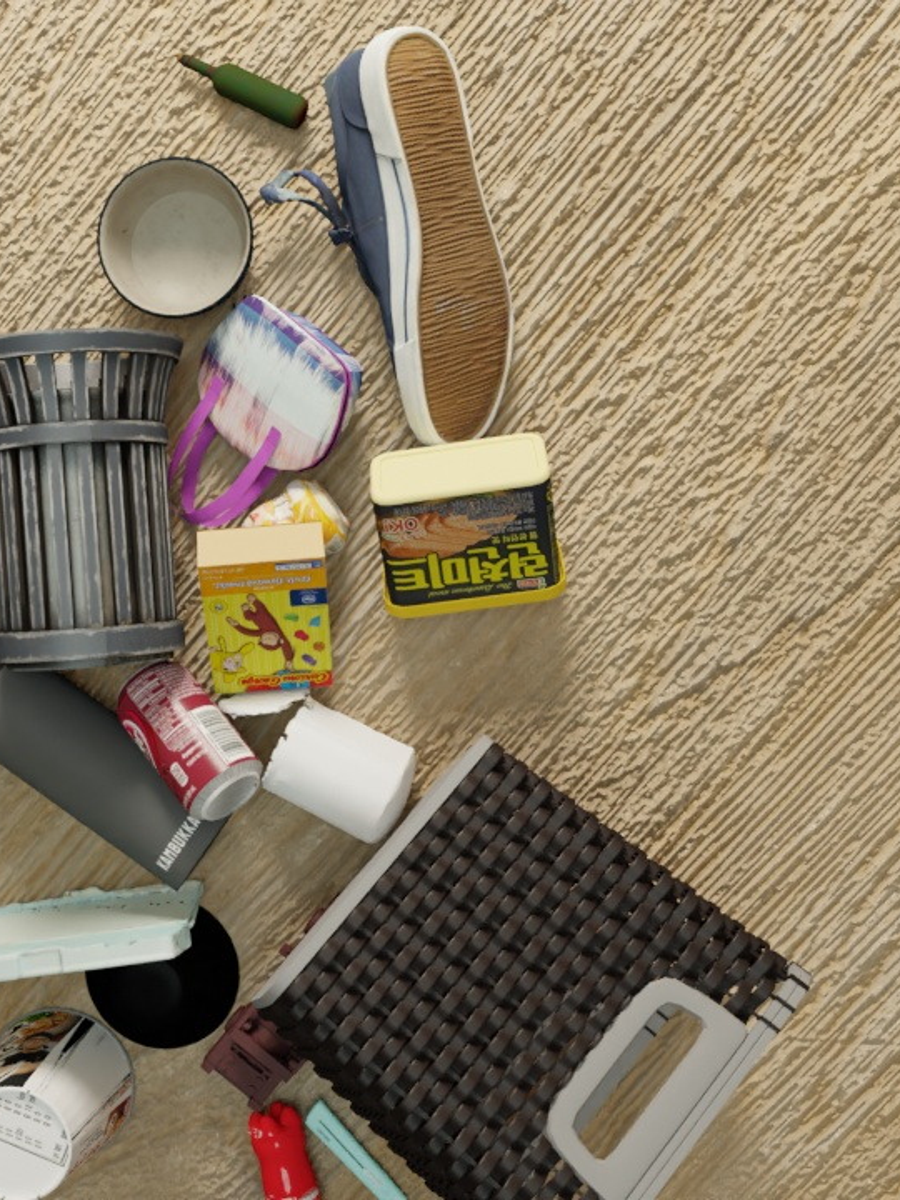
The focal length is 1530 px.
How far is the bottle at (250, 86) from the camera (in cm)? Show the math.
Edge pixels: (177, 58), (306, 118)
Actual size ~ 10.6 cm
Size in the image = sqrt((306 - 177)**2 + (118 - 58)**2) = 142 px
Depth = focal length * actual size / size in the image = 1530 * 10.6 / 142 = 114.2 cm
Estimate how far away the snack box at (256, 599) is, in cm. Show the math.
Edge pixels: (267, 526), (266, 690)
Actual size ~ 12.0 cm
Size in the image = sqrt((267 - 266)**2 + (690 - 526)**2) = 164 px
Depth = focal length * actual size / size in the image = 1530 * 12.0 / 164 = 112.0 cm
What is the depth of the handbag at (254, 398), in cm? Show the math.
Edge pixels: (304, 319), (197, 527)
Actual size ~ 17.4 cm
Size in the image = sqrt((304 - 197)**2 + (527 - 319)**2) = 234 px
Depth = focal length * actual size / size in the image = 1530 * 17.4 / 234 = 113.8 cm
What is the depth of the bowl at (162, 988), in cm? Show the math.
Edge pixels: (103, 1020), (235, 946)
Actual size ~ 11.6 cm
Size in the image = sqrt((235 - 103)**2 + (1020 - 946)**2) = 151 px
Depth = focal length * actual size / size in the image = 1530 * 11.6 / 151 = 117.5 cm
